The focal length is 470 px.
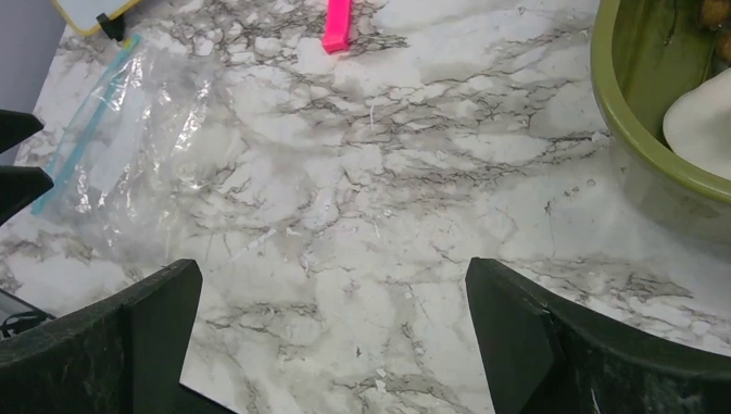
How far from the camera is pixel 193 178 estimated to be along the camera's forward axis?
1.689 feet

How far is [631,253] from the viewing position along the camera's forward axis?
33.9cm

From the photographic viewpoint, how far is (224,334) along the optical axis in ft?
1.492

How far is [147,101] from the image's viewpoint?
573mm

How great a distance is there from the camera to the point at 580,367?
0.079m

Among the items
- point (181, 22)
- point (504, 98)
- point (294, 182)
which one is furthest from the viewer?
point (181, 22)

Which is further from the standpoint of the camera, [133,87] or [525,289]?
[133,87]

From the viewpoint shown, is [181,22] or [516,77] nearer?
[516,77]

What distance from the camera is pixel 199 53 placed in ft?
1.825

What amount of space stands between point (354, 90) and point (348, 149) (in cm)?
6.0

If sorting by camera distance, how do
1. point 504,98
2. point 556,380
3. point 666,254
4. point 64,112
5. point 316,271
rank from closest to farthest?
1. point 556,380
2. point 666,254
3. point 504,98
4. point 316,271
5. point 64,112

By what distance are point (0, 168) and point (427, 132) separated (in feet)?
1.015

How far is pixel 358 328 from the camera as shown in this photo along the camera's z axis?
40.4cm

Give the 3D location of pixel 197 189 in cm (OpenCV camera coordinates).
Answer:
(-18.4, -1.9, 50.9)

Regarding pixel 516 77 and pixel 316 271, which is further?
pixel 316 271

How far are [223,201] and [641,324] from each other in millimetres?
389

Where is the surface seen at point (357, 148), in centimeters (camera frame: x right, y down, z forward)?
(-0.7, -5.5, 44.4)

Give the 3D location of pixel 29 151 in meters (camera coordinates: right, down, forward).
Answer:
(-0.472, -0.078, 0.646)

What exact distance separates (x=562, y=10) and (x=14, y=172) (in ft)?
1.355

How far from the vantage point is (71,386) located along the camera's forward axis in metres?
0.079

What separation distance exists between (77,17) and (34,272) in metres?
0.332

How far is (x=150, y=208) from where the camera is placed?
1.739 feet

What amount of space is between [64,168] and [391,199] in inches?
18.18
